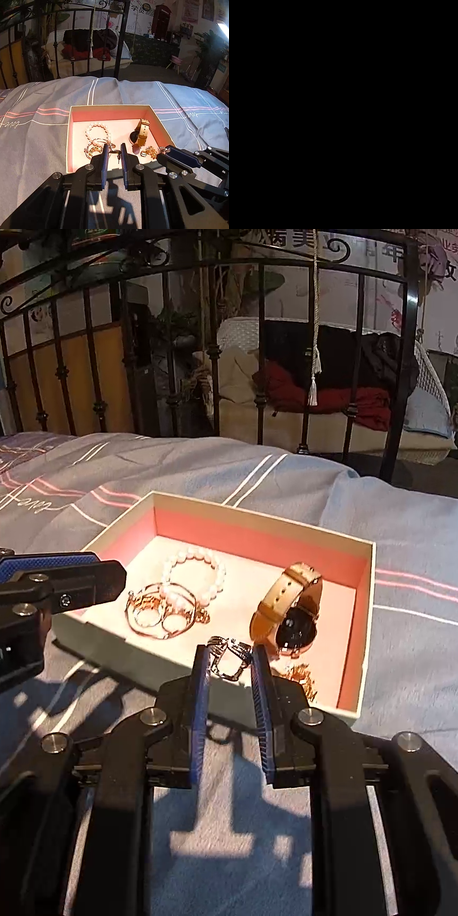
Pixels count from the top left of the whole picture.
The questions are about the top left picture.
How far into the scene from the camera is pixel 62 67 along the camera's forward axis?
1.027 meters

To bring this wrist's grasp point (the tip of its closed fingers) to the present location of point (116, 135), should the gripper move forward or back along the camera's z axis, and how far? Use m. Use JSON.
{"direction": "forward", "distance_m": 0.116}

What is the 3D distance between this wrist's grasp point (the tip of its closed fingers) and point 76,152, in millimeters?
107

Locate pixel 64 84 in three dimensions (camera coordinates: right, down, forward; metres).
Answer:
(-0.181, -0.111, 0.353)

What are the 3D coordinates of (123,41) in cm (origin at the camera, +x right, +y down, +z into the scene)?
(6.1, -54.1, 66.4)

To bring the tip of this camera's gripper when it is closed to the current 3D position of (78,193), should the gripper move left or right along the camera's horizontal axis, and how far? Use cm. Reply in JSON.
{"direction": "left", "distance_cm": 2.3}

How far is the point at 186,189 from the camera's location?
0.152 ft

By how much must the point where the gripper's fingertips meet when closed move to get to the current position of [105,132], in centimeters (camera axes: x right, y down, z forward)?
(-2.1, 0.1, 11.6)

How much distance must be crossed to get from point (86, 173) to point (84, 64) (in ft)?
4.028

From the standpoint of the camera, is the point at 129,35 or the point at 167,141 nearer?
the point at 167,141

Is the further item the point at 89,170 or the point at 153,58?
the point at 153,58

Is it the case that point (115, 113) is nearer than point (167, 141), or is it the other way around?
point (167, 141)

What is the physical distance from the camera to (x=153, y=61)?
2.350m

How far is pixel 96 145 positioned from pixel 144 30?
302.0 cm

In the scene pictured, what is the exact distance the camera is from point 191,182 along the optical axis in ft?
0.229

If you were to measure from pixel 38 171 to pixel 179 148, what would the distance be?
0.311 meters

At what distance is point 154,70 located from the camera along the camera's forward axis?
2194 mm

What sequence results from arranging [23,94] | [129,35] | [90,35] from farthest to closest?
[129,35], [90,35], [23,94]

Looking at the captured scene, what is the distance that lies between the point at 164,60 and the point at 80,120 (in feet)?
9.726

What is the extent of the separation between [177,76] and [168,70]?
0.321 meters

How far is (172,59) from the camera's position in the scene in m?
2.303

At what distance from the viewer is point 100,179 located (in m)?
0.068

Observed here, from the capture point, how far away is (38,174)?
5.44 inches

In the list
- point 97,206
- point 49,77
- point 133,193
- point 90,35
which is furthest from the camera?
point 49,77

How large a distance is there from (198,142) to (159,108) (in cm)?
17.1

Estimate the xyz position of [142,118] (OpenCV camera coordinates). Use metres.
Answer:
(0.079, 0.010, 0.297)

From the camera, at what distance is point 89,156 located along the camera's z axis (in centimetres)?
19.4
